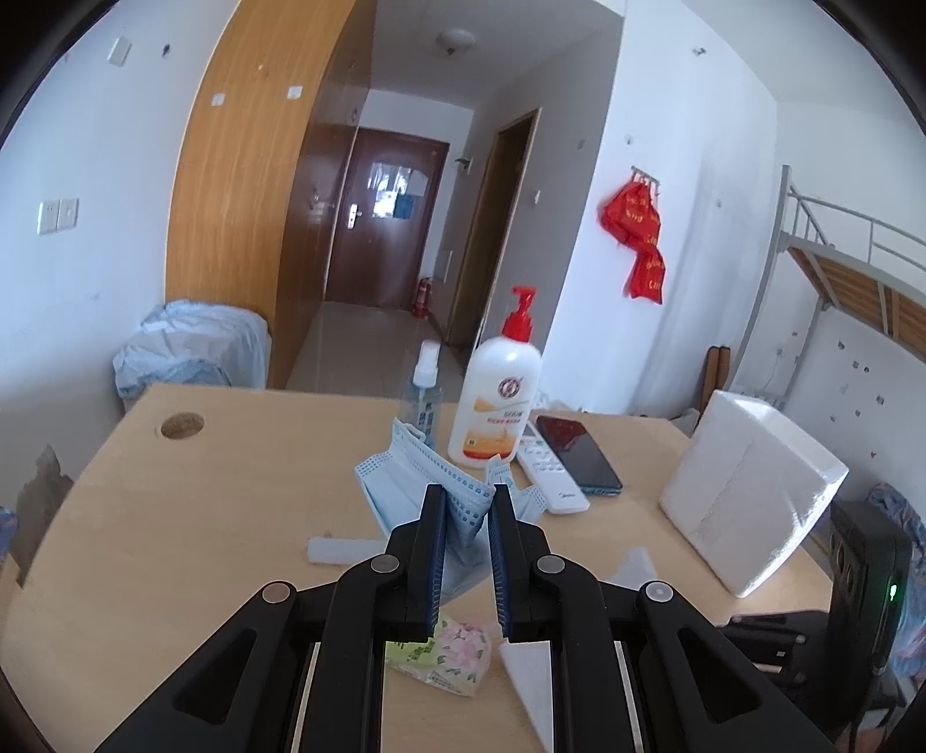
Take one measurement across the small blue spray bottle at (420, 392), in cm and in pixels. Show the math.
Actual size ≈ 3.9 cm
Opposite edges: (403, 390), (442, 396)
Apparent size = √((442 − 403)² + (396 − 390)²) = 39 px
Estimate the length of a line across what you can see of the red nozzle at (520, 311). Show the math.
Actual size ≈ 5.2 cm
Opposite edges: (514, 339), (527, 287)
Apparent size = √((527 − 514)² + (339 − 287)²) = 54 px
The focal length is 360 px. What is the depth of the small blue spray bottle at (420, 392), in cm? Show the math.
Distance = focal length × actual size ÷ apparent size = 360 × 3.9 ÷ 39 = 36.0 cm
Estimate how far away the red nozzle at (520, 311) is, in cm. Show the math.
Distance = focal length × actual size ÷ apparent size = 360 × 5.2 ÷ 54 = 34.7 cm
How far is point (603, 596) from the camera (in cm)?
7.1
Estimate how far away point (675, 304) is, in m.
1.79
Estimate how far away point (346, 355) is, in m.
2.50
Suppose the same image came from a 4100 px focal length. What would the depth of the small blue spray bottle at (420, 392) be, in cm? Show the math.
Distance = focal length × actual size ÷ apparent size = 4100 × 3.9 ÷ 39 = 410.0 cm
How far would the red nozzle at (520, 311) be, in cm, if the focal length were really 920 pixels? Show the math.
Distance = focal length × actual size ÷ apparent size = 920 × 5.2 ÷ 54 = 88.6 cm
